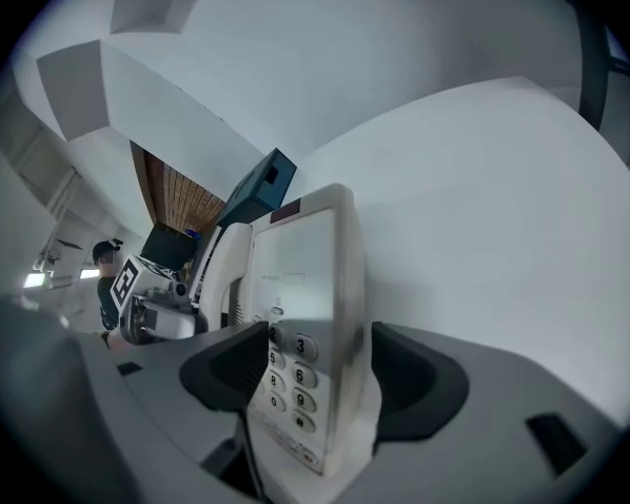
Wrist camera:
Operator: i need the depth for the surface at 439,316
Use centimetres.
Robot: 9.3 cm
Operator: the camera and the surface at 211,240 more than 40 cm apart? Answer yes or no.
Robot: yes
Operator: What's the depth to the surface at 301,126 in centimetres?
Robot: 28.8 cm
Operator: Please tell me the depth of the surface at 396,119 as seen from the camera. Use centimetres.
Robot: 19.3 cm
